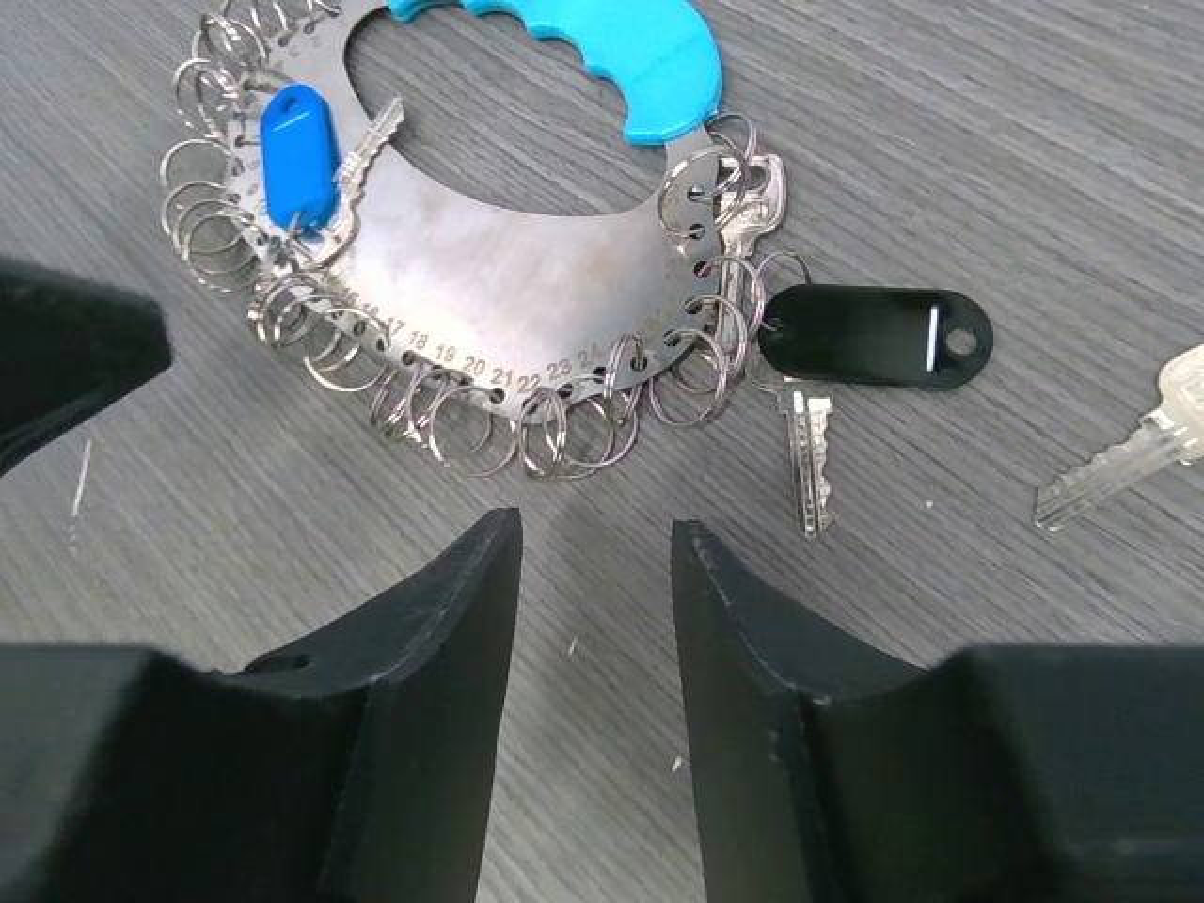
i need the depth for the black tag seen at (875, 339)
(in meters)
It's 0.158 m away.
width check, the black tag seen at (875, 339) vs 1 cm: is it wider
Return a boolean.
true
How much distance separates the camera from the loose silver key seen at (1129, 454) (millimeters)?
143 mm, roughly.
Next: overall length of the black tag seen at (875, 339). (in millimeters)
I'd say 48 mm.
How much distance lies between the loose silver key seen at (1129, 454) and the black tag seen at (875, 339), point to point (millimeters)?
Somewhere around 53 mm.
